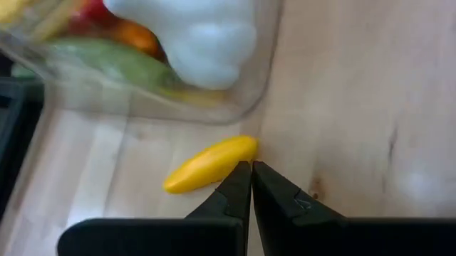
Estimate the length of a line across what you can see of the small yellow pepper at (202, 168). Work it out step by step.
Actual span: about 6.2 cm
Endpoints: (164, 188), (259, 141)
Span in the image = sqrt((259 - 164)^2 + (188 - 141)^2) = 106 px
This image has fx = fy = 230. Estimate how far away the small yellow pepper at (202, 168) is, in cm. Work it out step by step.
Distance from the camera = focal length * actual span / span in the image = 230 * 6.2 / 106 = 13.5 cm
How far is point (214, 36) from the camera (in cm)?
10.9
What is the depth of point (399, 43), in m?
0.110
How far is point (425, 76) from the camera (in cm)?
10.3
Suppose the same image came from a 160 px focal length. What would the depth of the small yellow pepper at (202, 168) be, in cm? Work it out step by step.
Distance from the camera = focal length * actual span / span in the image = 160 * 6.2 / 106 = 9.4 cm
